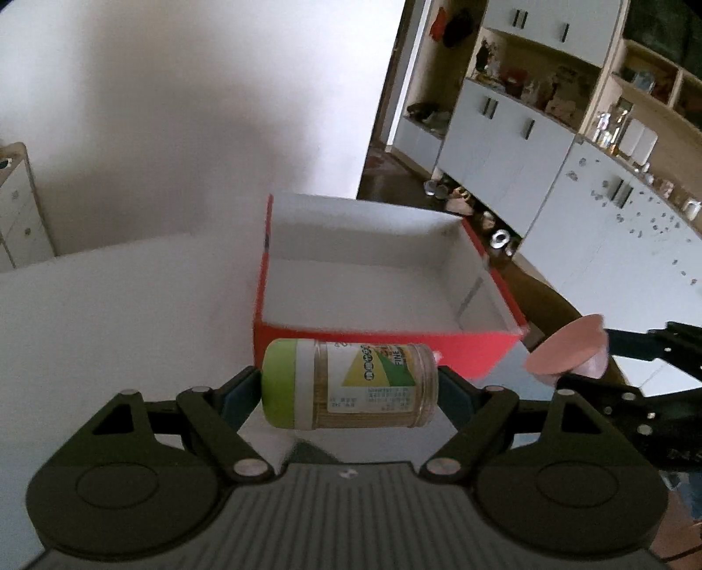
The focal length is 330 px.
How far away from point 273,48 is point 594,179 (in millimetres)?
1643

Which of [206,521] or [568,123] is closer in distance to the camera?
[206,521]

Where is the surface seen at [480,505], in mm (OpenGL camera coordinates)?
(23, -37, -44)

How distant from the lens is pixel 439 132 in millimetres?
2354

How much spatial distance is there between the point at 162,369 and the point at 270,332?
0.526ft

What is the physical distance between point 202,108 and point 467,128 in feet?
6.145

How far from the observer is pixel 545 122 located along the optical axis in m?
1.486

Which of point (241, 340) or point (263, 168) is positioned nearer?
point (241, 340)

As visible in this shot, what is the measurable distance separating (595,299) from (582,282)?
125mm

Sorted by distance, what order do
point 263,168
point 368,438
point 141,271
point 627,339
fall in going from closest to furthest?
point 627,339 < point 368,438 < point 141,271 < point 263,168

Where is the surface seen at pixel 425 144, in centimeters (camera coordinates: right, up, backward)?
(64.4, 121.0, -248.3)

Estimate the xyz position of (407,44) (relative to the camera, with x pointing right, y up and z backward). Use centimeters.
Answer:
(51.1, 211.0, -219.9)

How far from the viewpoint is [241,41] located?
0.722 m

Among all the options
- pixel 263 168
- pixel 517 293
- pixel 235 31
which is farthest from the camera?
pixel 263 168

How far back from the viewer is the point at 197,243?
1.502 ft

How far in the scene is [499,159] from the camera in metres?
1.877

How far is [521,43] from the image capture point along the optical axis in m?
1.546

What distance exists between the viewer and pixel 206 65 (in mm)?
732

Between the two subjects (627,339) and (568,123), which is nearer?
(627,339)

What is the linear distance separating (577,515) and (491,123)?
233.0 cm

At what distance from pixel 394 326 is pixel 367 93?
0.981 m

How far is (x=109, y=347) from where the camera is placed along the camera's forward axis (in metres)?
0.305

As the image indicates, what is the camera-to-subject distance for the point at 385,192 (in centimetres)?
230.8
